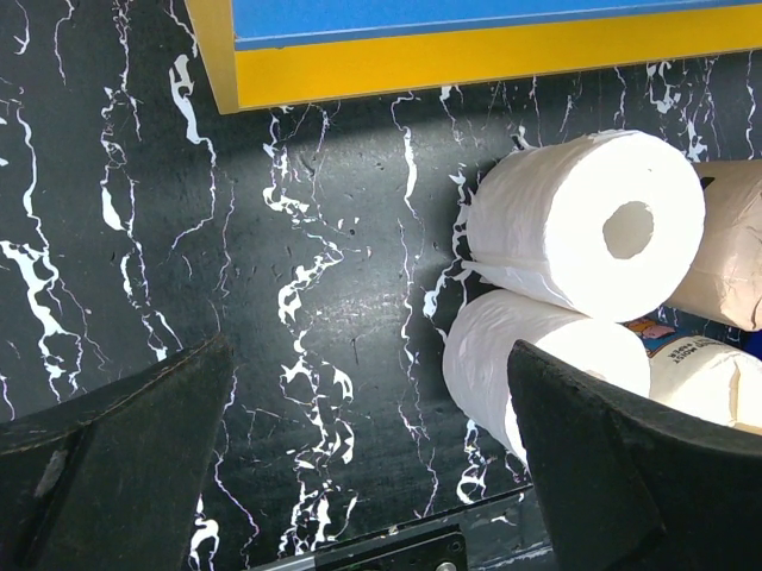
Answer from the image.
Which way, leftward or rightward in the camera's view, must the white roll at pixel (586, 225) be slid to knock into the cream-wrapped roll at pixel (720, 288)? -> Rightward
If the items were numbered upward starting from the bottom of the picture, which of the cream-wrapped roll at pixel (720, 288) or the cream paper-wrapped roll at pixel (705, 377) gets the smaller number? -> The cream paper-wrapped roll
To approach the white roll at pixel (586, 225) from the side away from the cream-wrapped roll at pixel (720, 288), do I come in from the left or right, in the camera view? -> Left
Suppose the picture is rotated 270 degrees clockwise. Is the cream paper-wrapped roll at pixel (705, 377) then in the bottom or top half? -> Top
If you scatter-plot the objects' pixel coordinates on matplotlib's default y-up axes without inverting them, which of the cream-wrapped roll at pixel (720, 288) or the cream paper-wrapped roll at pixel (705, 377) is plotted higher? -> The cream paper-wrapped roll
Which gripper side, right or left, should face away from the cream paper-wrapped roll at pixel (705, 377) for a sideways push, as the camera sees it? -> Left
